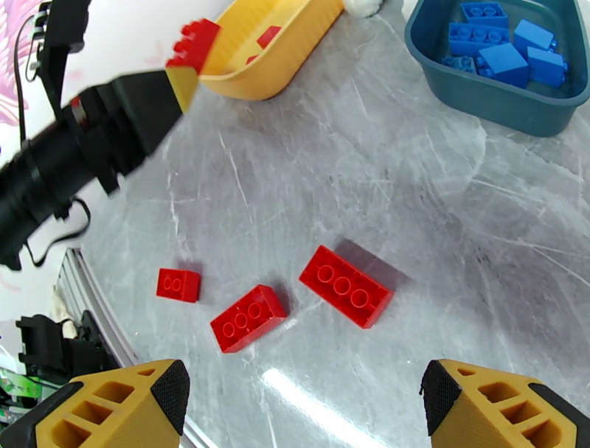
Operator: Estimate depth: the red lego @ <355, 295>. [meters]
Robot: 0.211 m
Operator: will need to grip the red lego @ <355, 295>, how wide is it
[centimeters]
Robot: 3.0 cm
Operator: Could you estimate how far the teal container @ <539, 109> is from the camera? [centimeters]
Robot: 15.0 cm
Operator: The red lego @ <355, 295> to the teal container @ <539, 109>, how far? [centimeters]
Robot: 18.8 cm
